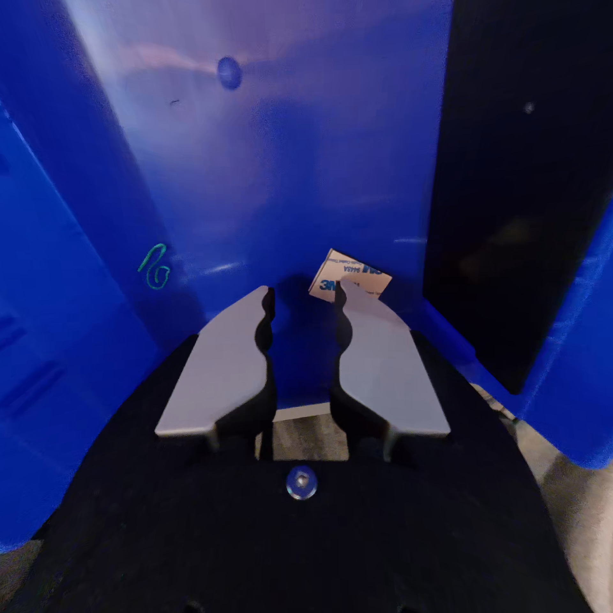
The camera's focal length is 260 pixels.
Seen from the camera, the bent green clip at (154, 268) lies at a depth of 6 in.
Seen from the camera, the blue bin at (265, 166) lies at a depth of 5 in.
Seen from the camera, the black panel at (517, 199) lies at a depth of 3 in.
Seen from the camera, the spot at pixel (26, 246) lies at a depth of 4 in.
Seen from the camera, the spot at pixel (287, 303) lies at a depth of 6 in.
Seen from the camera, the spot at pixel (518, 22) lies at a depth of 3 in.
The vector from the black panel at (517, 199) to the blue bin at (265, 166) has a length of 4 in.
